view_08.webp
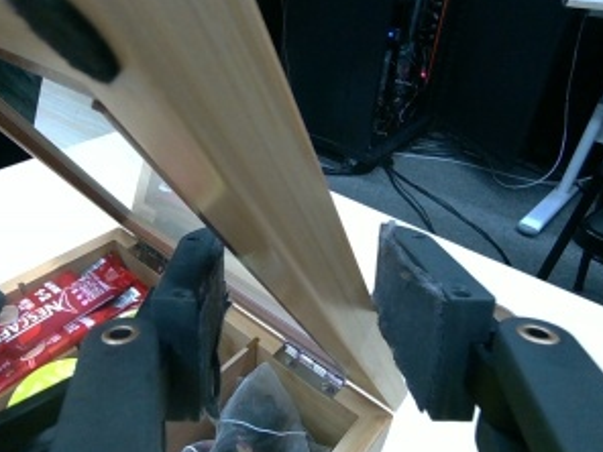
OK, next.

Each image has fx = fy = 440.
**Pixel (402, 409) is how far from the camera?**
0.30m

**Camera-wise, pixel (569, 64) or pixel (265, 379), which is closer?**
pixel (265, 379)

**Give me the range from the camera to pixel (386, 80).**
1.85m

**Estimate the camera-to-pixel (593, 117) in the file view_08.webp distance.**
1.69m

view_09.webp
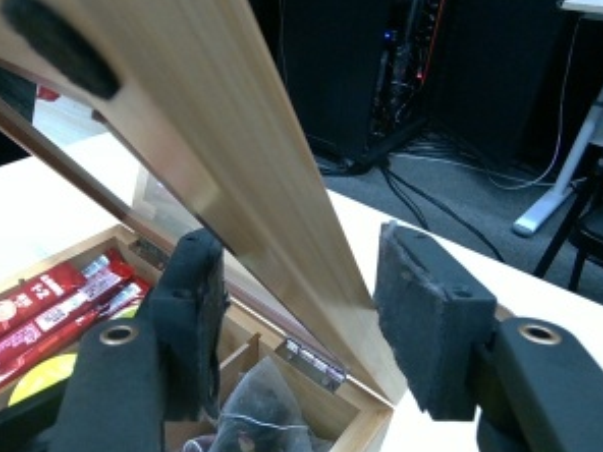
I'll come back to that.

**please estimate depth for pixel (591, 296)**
1.44m

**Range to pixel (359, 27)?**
1.62m

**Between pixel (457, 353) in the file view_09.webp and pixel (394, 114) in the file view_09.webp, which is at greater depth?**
pixel (394, 114) in the file view_09.webp

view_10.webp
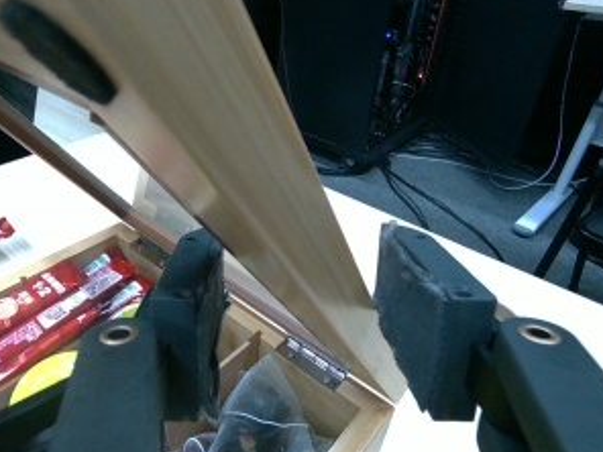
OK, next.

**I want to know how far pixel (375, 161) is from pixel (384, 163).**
0.05m

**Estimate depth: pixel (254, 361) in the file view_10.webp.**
0.25m

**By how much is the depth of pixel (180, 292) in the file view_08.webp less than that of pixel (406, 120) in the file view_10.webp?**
2.09m

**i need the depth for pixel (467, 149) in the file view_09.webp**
2.12m

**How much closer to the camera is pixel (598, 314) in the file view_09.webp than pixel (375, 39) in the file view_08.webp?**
1.22m

